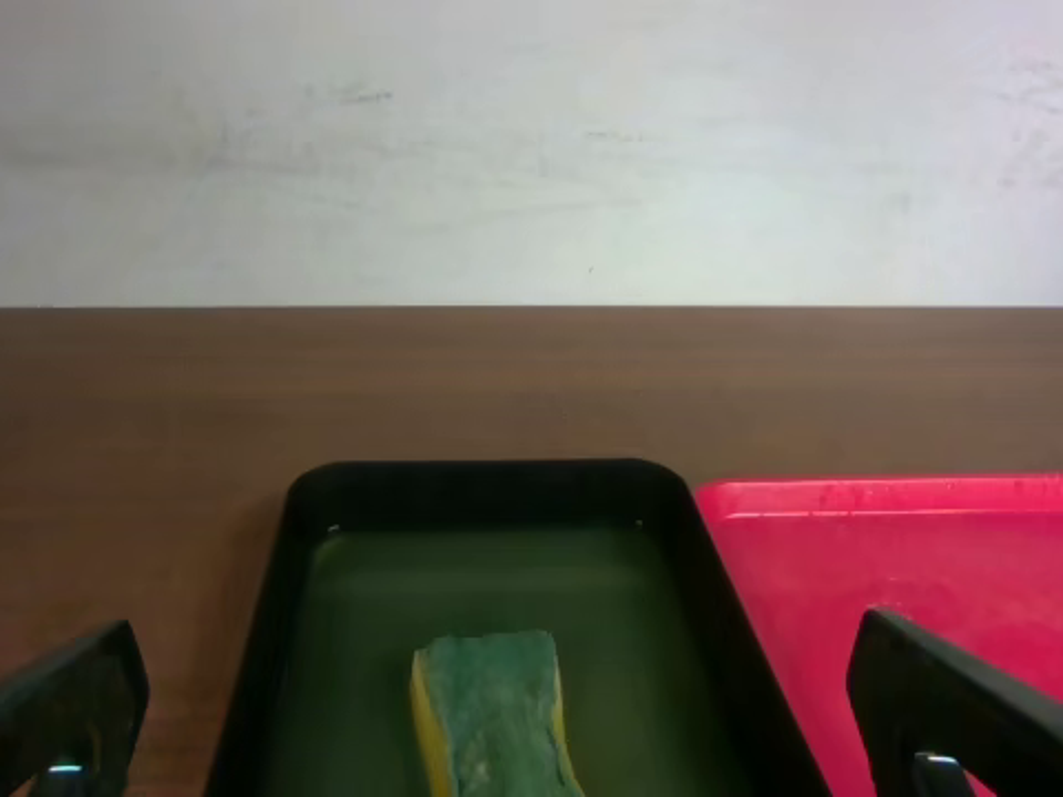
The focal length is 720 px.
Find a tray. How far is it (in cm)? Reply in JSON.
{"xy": [428, 550], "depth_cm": 35.6}
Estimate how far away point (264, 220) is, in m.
0.58
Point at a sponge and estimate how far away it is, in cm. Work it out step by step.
Position in the image: (488, 707)
Edge pixels: (417, 724), (560, 713)
Size in the image = sqrt((560 - 417)**2 + (724 - 713)**2) = 143 px
Physical size ~ 5.1 cm
Distance from the camera = focal length * physical size / size in the image = 720 * 5.1 / 143 = 25.7 cm
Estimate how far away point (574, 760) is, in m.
0.26
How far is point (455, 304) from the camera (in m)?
0.63
